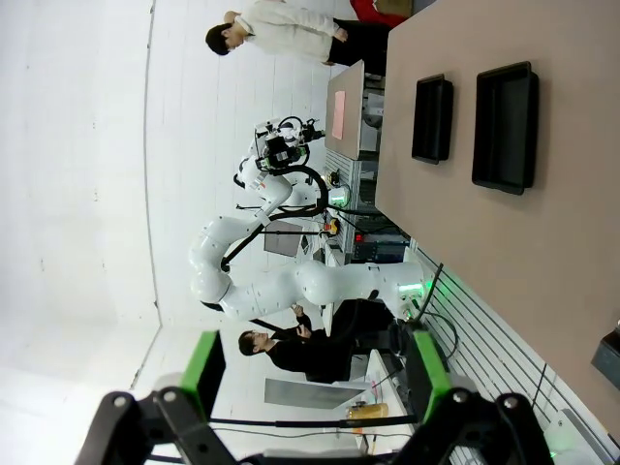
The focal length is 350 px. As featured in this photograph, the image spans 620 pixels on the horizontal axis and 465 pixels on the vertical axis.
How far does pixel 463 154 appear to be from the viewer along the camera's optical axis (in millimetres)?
608

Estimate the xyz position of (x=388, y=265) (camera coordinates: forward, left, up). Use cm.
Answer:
(108.1, -24.8, -7.9)

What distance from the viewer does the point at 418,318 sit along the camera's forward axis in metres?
0.980

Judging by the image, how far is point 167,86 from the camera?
3022 millimetres

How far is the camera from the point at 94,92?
112.96 inches

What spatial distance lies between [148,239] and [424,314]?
10.162 feet

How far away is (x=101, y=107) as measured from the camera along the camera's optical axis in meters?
2.926

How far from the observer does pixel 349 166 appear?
2.137 meters

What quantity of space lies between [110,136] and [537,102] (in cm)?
364.0

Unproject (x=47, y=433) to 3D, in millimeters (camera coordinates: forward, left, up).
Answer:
(1777, 1991, -1458)

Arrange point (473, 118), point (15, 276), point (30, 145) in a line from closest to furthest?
point (473, 118) → point (30, 145) → point (15, 276)

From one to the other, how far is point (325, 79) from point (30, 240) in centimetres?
377.5

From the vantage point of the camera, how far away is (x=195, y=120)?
3.167 metres

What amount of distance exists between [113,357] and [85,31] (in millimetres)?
3421

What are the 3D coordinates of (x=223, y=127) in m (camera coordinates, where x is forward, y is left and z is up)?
(3.240, 0.865, 1.125)

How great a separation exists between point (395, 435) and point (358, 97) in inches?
68.69

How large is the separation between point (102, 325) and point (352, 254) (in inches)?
116.19

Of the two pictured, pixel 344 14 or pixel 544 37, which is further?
pixel 344 14

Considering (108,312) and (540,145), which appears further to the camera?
(108,312)

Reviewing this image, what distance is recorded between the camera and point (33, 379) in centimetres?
224.4

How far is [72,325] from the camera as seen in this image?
320.6cm

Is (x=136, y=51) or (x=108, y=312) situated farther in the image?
(x=108, y=312)

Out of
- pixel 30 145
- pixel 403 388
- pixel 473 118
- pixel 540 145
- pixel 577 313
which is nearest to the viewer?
pixel 577 313
